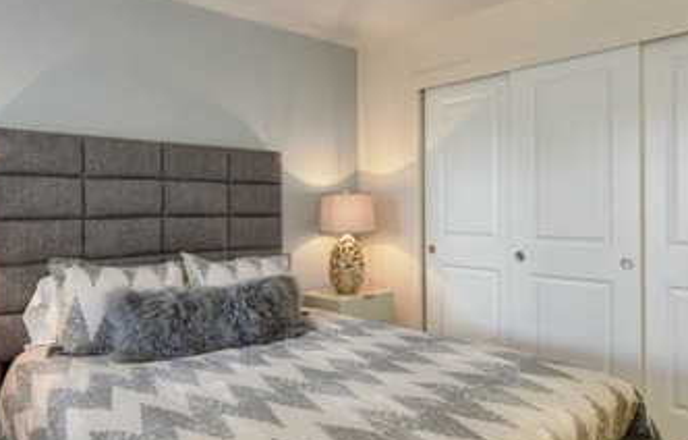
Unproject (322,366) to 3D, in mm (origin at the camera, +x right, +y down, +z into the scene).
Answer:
(-83, 569, 2169)

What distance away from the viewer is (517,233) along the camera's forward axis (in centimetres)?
339

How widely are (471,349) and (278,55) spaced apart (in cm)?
240

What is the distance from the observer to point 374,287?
411cm

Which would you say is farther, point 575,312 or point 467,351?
point 575,312

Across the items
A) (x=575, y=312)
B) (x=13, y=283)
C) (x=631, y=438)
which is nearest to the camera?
(x=631, y=438)

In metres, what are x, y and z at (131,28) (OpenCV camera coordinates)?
(-1.19, -1.08, 3.05)

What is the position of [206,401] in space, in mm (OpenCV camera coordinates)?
(-443, 582, 1792)

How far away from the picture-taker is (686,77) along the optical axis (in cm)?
267

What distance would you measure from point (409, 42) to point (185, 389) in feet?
9.59

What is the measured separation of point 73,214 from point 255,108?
137cm

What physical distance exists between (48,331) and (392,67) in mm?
2808

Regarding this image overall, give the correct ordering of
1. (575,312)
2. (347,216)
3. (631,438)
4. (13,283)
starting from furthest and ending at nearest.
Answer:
(347,216) → (575,312) → (13,283) → (631,438)

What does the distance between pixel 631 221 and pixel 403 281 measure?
1656 mm

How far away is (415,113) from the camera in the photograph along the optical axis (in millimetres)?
3891

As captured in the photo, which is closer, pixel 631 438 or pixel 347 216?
pixel 631 438

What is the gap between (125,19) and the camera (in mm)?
3026

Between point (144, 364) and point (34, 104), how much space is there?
1.48m

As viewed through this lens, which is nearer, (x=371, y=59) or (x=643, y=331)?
(x=643, y=331)

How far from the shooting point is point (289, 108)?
3798 mm

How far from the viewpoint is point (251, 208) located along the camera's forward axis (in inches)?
137

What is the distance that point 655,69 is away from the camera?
2.78 m

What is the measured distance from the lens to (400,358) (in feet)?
7.40
